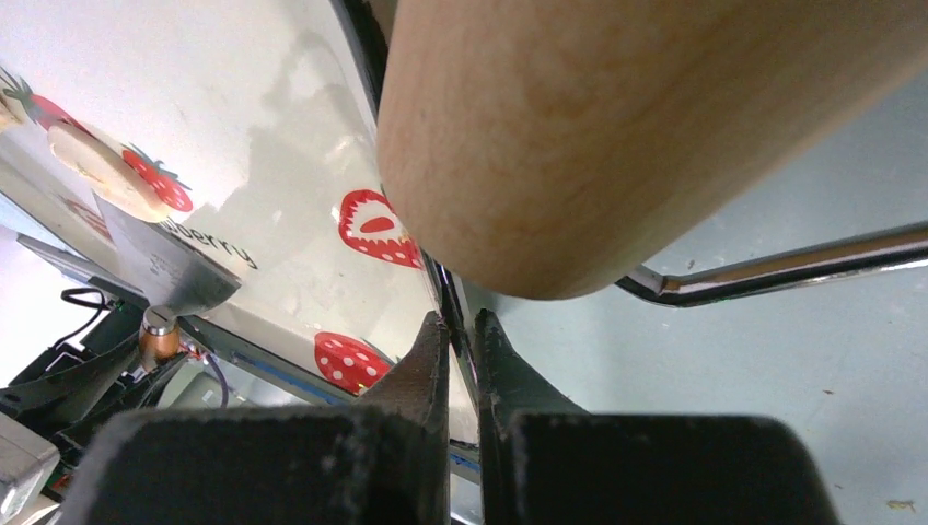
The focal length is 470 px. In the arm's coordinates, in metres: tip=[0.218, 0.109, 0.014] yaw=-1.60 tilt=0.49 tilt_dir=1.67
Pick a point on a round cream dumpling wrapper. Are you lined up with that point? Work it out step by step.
Round cream dumpling wrapper: at (114, 181)
Spot straight below the gripper: (471, 309)
Gap right in the picture ~ -0.166 m
Gap up in the picture ~ -0.008 m, after correcting for the viewing angle (in raw pixels, the point is above the landing spot)
Picture right, in the arm's axes = (cos(yaw), sin(yaw)) = (cos(-1.60), sin(-1.60)) = (-0.029, -1.000)
Picture up, in the arm's axes = (-sin(yaw), cos(yaw)) = (1.000, -0.029)
Move = gap right * picture right + gap up * picture up = -0.166 * (-0.029, -1.000) + (-0.008) * (1.000, -0.029) = (-0.003, 0.166) m
Target = tip + move = (0.218, 0.109) + (-0.003, 0.166) = (0.215, 0.275) m
Length of the move = sqrt((-0.003)**2 + 0.166**2) = 0.166 m
Lined up (within 0.02 m)? 0.166 >= 0.02, so no
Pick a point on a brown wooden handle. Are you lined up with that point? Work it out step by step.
Brown wooden handle: at (588, 117)
Spot straight below the gripper: (471, 309)
Gap right in the picture ~ 0.027 m
Gap up in the picture ~ 0.102 m
Picture right, in the arm's axes = (cos(yaw), sin(yaw)) = (cos(-1.60), sin(-1.60)) = (-0.029, -1.000)
Picture up, in the arm's axes = (-sin(yaw), cos(yaw)) = (1.000, -0.029)
Move = gap right * picture right + gap up * picture up = 0.027 * (-0.029, -1.000) + 0.102 * (1.000, -0.029) = (0.101, -0.030) m
Target = tip + move = (0.218, 0.109) + (0.101, -0.030) = (0.319, 0.079) m
Length of the move = sqrt(0.101**2 + (-0.030)**2) = 0.105 m
Lined up (within 0.02 m)? 0.105 >= 0.02, so no
